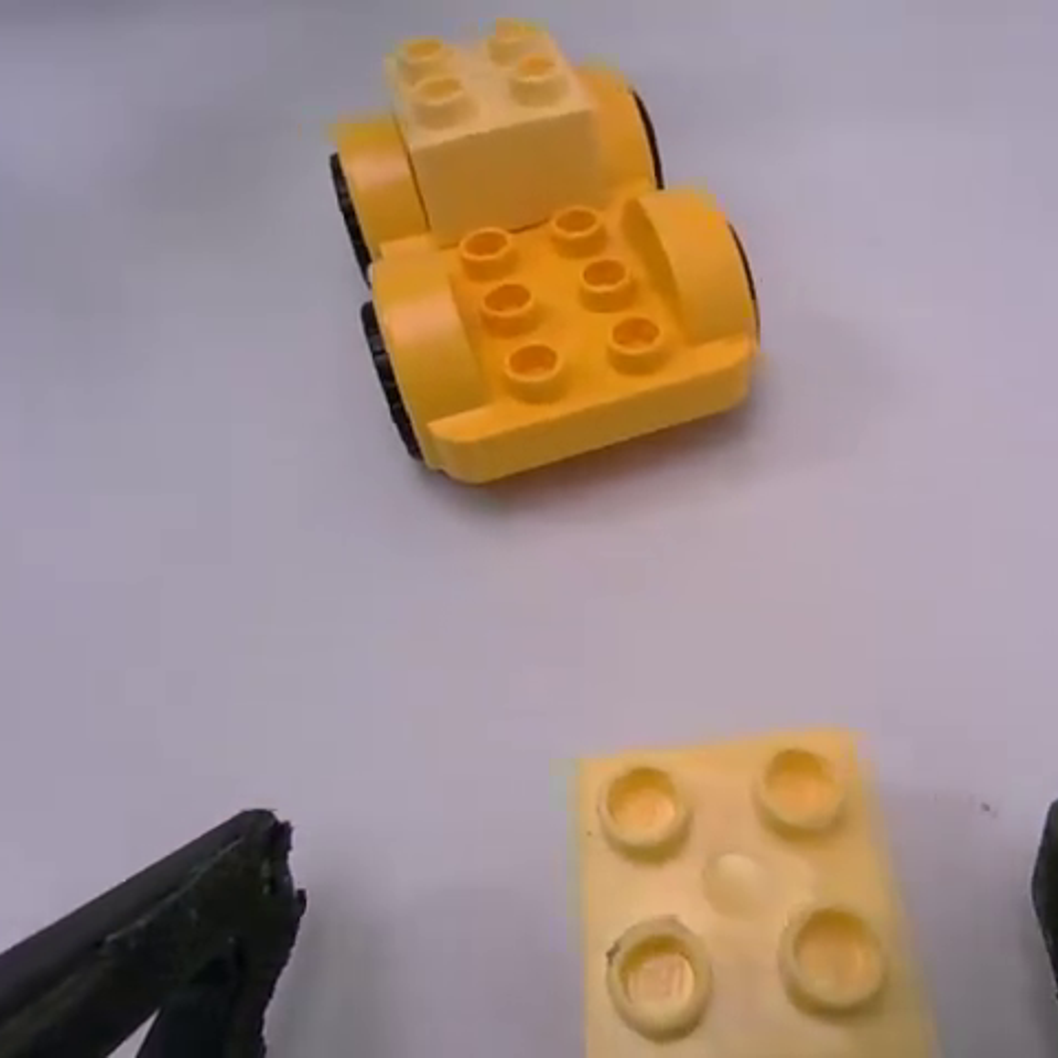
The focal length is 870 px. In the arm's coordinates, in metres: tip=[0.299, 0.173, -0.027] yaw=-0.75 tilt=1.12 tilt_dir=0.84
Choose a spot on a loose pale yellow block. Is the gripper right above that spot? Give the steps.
Loose pale yellow block: pixel (737, 884)
Spot straight below the gripper: (663, 856)
Gap right in the picture ≈ 0.008 m
Gap up in the picture ≈ -0.005 m
Picture right, in the arm's axes = (cos(yaw), sin(yaw)) = (cos(-0.75), sin(-0.75)) = (0.732, -0.682)
Picture up, in the arm's axes = (-sin(yaw), cos(yaw)) = (0.682, 0.732)
Move = gap right * picture right + gap up * picture up = 0.008 * (0.732, -0.682) + (-0.005) * (0.682, 0.732) = (0.002, -0.009) m
Target = tip + move = (0.299, 0.173) + (0.002, -0.009) = (0.301, 0.164) m
Length of the move = sqrt(0.002^2 + (-0.009)^2) = 0.009 m
Lined up (within 0.02 m)? 0.009 < 0.02, so yes
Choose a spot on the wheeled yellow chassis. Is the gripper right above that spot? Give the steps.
Wheeled yellow chassis: pixel (569, 305)
Spot straight below the gripper: (663, 856)
Gap right in the picture ≈ -0.014 m
Gap up in the picture ≈ 0.088 m
Picture right, in the arm's axes = (cos(yaw), sin(yaw)) = (cos(-0.75), sin(-0.75)) = (0.732, -0.682)
Picture up, in the arm's axes = (-sin(yaw), cos(yaw)) = (0.682, 0.732)
Move = gap right * picture right + gap up * picture up = -0.014 * (0.732, -0.682) + 0.088 * (0.682, 0.732) = (0.050, 0.074) m
Target = tip + move = (0.299, 0.173) + (0.050, 0.074) = (0.349, 0.247) m
Length of the move = sqrt(0.050^2 + 0.074^2) = 0.089 m
Lined up (within 0.02 m)? 0.089 >= 0.02, so no
